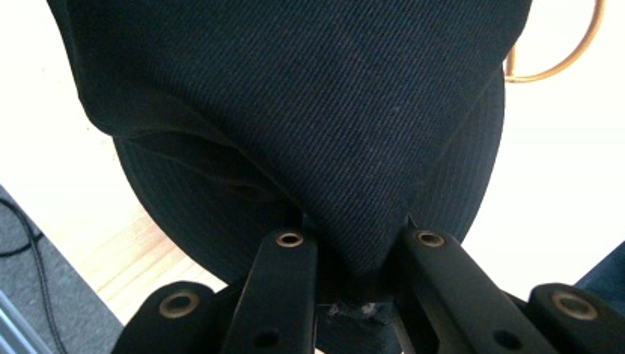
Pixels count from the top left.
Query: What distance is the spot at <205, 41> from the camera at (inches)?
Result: 2.9 inches.
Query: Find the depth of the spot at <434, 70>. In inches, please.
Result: 3.0 inches.
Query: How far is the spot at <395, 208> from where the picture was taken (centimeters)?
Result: 7.8 centimeters.
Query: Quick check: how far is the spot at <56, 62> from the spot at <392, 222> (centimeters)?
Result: 29.7 centimeters.
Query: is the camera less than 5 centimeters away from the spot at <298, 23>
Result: Nope.
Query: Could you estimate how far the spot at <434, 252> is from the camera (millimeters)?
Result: 74 millimeters.
